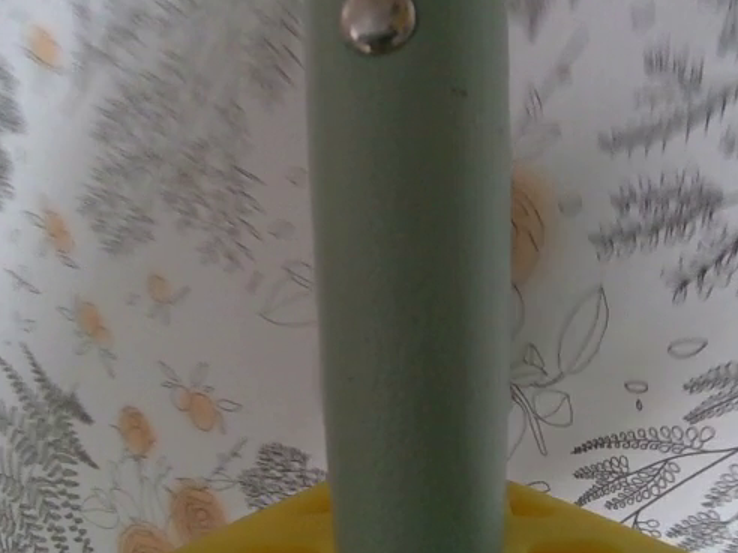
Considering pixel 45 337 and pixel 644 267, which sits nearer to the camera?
pixel 644 267

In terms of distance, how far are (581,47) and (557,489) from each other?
0.096 meters

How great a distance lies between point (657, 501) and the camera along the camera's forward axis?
118 millimetres

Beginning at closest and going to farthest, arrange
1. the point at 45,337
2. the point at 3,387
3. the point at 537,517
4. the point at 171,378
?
the point at 537,517
the point at 171,378
the point at 45,337
the point at 3,387

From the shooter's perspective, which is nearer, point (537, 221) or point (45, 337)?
point (537, 221)

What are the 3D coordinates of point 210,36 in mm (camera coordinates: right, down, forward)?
(-43, -66, 167)

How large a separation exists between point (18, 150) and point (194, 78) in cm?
9.6

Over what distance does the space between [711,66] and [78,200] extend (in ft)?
0.644

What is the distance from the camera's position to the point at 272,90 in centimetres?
15.8

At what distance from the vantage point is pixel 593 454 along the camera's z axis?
0.125 m

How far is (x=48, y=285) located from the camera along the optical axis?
230 millimetres

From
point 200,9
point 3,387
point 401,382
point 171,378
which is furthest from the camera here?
point 3,387

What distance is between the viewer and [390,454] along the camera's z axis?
0.051 m

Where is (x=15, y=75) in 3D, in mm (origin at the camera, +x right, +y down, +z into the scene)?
(-126, -72, 219)

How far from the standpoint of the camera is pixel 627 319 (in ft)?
0.383

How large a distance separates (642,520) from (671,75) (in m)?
0.092

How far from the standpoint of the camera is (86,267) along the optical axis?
0.706 feet

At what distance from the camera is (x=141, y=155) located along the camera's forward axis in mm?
190

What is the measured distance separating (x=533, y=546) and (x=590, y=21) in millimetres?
97

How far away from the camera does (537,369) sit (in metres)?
0.129

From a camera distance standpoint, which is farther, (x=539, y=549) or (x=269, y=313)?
(x=269, y=313)

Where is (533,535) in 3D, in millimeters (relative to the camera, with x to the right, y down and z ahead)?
(20, 32, 69)

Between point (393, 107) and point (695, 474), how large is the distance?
105 mm
